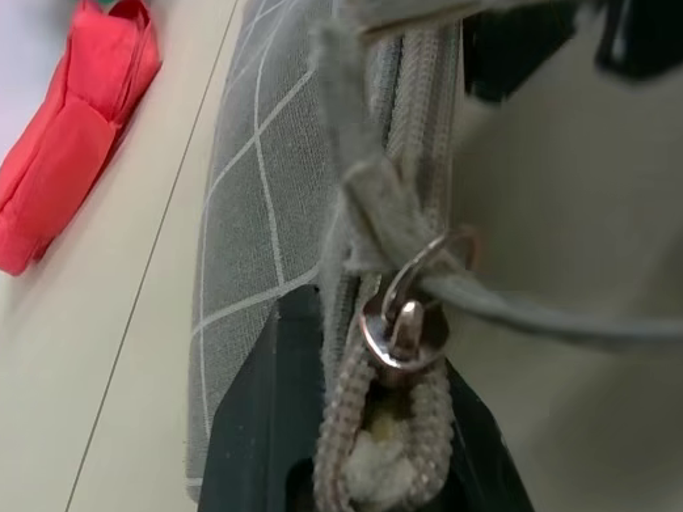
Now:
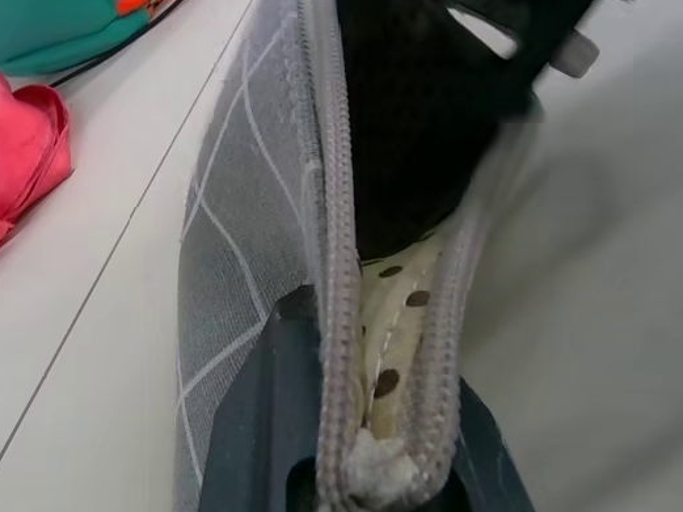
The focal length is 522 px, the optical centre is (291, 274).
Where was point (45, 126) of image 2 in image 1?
[126, 24]
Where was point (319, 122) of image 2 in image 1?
moved
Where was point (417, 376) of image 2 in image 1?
on the gripper
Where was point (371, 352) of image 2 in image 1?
moved
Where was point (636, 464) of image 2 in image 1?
out of view
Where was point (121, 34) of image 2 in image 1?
out of view
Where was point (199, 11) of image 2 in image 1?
out of view
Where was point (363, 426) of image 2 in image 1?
on the gripper
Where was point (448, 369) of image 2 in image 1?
on the gripper
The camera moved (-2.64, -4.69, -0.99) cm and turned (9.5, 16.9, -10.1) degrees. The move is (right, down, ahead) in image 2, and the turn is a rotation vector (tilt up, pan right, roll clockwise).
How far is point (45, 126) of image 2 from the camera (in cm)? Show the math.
In image 1: (126, 24)
Lens distortion: small
Without the rotation = (126, 24) rotated by (-9.5, -16.9, 10.1) degrees = (-1, 58)
Disparity in y = 58 - 126 = -68 px
Pixels from centre = 58 - 274 = -216 px
Depth = (focal length * move down - pixels from centre * move ahead) / disparity = (522 * (-4.69) - (-216) * (-0.99)) / (-68) = (-2448.18 - 213.84) / (-68) = -2662.02 / (-68) = 39.1 cm
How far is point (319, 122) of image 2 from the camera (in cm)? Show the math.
In image 1: it moved, so can't triangulate
Depth ≈ 8.2 cm
